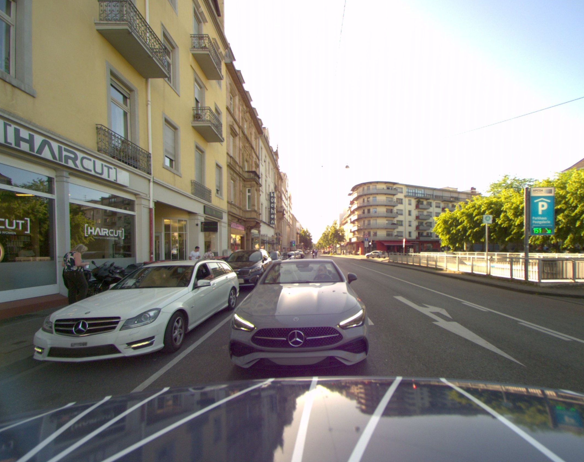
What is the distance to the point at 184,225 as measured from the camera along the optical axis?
17.6 metres

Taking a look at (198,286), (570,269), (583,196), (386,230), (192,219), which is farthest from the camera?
(386,230)

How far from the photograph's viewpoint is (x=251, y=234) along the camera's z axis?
26580mm

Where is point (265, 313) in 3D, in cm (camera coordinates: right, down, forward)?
(-33, 109, 322)

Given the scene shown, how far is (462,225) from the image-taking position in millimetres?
28203

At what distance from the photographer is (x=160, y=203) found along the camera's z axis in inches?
457

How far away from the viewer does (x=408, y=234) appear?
204 feet

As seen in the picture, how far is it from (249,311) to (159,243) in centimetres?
1253

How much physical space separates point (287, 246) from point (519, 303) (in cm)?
5414

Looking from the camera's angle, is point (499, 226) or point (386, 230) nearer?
point (499, 226)

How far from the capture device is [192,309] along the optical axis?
4.61 m

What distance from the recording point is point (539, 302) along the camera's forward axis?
277 inches

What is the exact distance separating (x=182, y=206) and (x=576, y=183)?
27411 millimetres

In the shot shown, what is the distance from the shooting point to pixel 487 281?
10755 millimetres

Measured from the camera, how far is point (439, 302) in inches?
278

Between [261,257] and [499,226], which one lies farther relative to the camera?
[499,226]

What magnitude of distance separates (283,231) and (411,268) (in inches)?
1461

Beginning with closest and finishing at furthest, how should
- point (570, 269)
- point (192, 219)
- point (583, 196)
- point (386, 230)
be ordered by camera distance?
point (570, 269) < point (192, 219) < point (583, 196) < point (386, 230)

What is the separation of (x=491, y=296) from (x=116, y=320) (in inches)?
422

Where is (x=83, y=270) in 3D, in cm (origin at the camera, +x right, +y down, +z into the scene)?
(-523, 102, 677)

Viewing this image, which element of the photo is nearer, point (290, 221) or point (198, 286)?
point (198, 286)

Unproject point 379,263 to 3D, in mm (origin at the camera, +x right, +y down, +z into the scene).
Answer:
(10295, 3801, 27700)

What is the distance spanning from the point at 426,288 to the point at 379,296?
3.13 m
